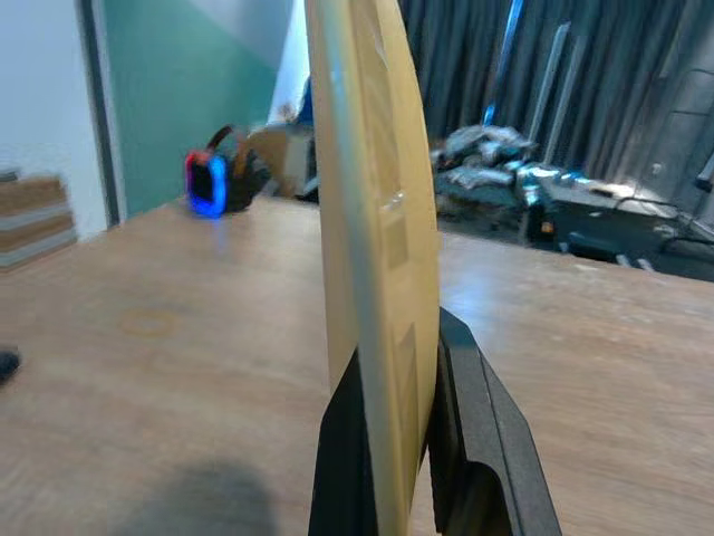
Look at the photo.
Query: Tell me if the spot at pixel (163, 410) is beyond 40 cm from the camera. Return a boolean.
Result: false
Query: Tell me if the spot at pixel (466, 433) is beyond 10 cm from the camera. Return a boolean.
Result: false
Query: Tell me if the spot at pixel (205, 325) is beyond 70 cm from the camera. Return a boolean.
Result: false
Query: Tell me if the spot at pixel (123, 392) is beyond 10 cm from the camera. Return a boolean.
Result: true
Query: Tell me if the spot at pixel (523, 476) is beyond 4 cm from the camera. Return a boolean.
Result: true
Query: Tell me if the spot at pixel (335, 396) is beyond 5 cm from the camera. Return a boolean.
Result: true
